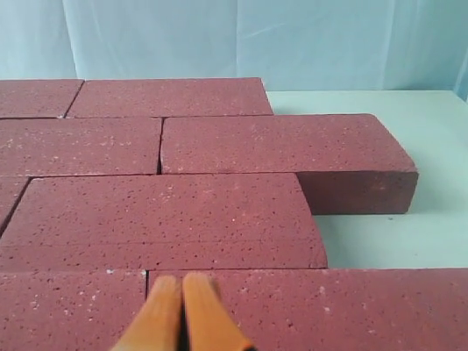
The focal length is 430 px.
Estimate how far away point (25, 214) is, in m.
0.346
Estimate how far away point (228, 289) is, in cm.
28.0
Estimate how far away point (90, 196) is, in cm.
36.5
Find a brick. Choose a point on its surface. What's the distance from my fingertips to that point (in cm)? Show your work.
Where the fingertips would meet: pixel (184, 308), depth: about 12.0 cm
Brick: pixel (351, 167), depth: about 39.7 cm
Forward = object depth - fingertip depth = 39.7 - 12.0 = 27.7 cm
Right of the fingertips: about 15.2 cm
Down from the fingertips: about -5.6 cm
Total distance = sqrt(forward^2 + right^2 + down^2) = sqrt(27.7^2 + 15.2^2 + (-5.6)^2) = 32.1 cm
